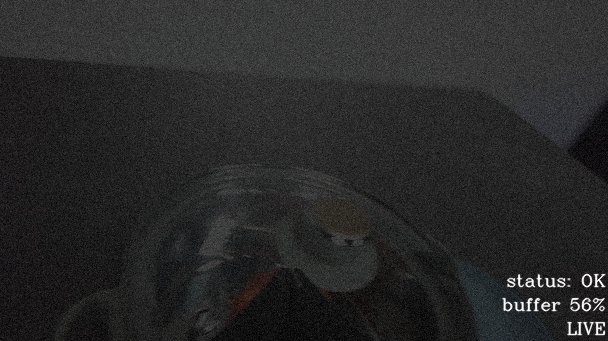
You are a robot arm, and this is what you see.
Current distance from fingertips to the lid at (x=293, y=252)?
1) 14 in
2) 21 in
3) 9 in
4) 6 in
4) 6 in
